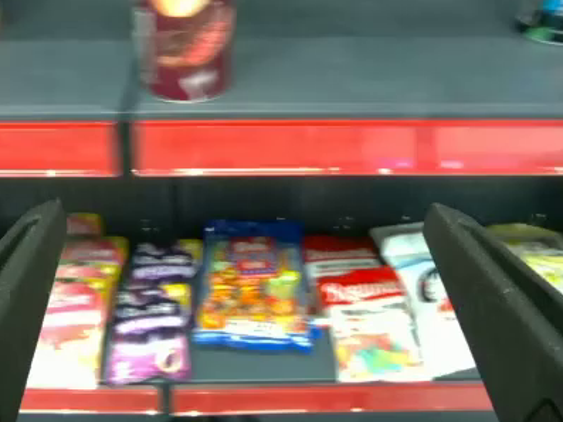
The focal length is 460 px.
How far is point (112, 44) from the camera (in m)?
0.425
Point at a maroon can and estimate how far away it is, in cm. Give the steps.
Position in the image: (180, 33)
Edges: (138, 38), (231, 38)
Span in the image = 231 - 138 = 93 px
Actual span ≈ 6.6 cm
Depth = focal length * actual span / span in the image = 460 * 6.6 / 93 = 32.6 cm
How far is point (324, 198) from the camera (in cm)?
78.2
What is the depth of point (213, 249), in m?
0.743
